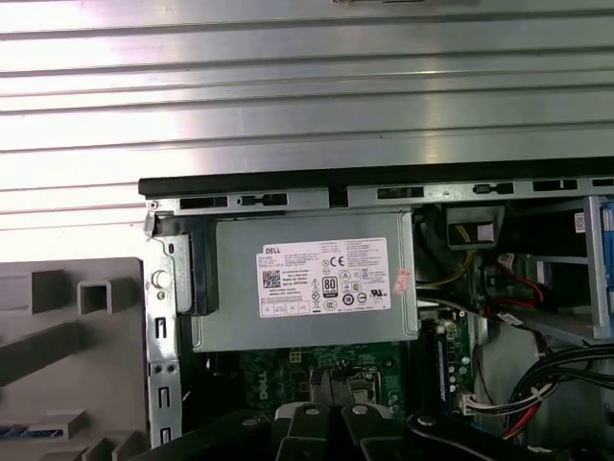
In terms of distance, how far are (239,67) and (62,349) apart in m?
0.319

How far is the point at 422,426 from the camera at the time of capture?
0.104 m

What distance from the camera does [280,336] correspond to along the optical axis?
0.731 feet

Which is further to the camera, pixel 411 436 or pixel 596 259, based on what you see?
pixel 596 259

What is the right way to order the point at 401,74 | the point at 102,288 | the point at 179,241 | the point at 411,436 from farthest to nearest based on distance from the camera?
the point at 401,74 → the point at 102,288 → the point at 179,241 → the point at 411,436

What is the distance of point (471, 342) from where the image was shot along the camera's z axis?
37.6 centimetres

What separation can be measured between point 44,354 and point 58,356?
0.88 inches

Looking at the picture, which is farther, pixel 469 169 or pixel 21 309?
pixel 21 309

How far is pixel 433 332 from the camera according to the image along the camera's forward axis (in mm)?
352

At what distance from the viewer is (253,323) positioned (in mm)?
222

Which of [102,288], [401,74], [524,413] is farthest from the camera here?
[401,74]

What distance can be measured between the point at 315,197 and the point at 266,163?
181 mm

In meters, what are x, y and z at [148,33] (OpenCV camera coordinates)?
(-0.161, -0.207, 0.386)

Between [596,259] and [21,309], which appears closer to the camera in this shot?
[596,259]

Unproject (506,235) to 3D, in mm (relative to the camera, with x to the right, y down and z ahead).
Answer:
(171, 0, 323)

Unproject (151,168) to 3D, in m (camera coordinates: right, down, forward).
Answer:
(-0.155, -0.067, 0.380)

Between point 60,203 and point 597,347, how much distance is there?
1.615ft

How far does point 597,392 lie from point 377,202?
358 mm

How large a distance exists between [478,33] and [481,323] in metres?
0.297

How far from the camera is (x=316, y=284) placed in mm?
224

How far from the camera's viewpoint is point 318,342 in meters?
0.223

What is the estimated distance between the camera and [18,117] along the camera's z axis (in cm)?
38.1

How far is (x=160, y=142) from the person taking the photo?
0.382 meters
